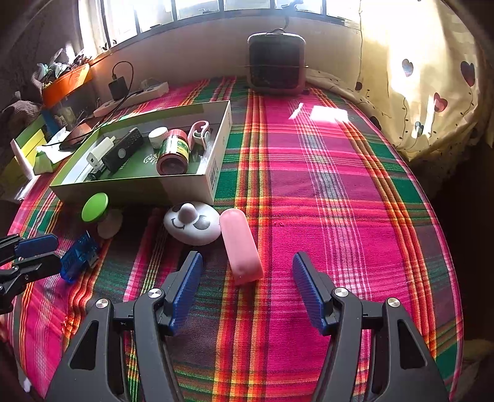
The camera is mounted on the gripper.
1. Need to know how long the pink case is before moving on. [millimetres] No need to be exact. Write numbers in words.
forty-nine millimetres
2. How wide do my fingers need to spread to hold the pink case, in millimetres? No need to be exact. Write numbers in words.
eighteen millimetres
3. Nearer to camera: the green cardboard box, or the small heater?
the green cardboard box
